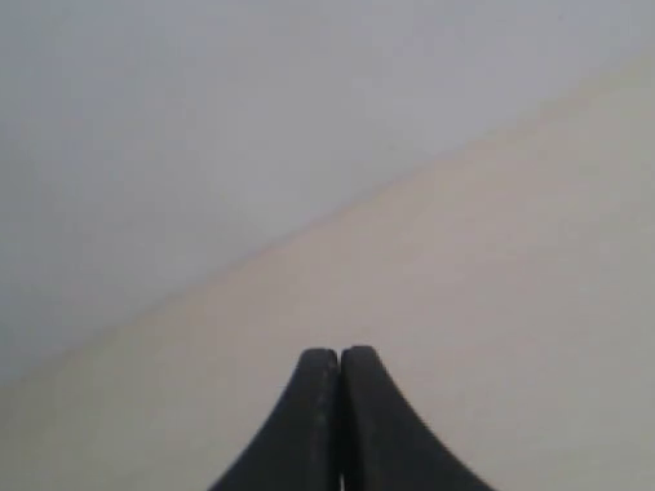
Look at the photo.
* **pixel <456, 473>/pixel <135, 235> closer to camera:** pixel <456, 473>
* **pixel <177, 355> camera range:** 69 centimetres
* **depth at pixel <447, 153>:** 68 centimetres
